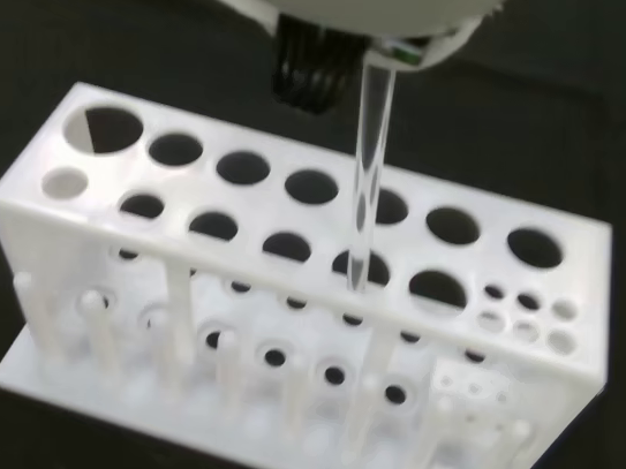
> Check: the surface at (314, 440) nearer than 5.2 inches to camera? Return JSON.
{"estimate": false}
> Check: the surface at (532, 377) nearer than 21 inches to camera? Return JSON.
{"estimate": true}
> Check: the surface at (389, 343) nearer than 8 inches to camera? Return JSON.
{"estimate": false}
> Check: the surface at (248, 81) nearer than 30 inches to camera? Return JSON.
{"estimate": true}
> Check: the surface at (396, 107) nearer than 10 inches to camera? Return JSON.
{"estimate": false}
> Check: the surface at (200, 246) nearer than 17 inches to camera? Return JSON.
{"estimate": true}
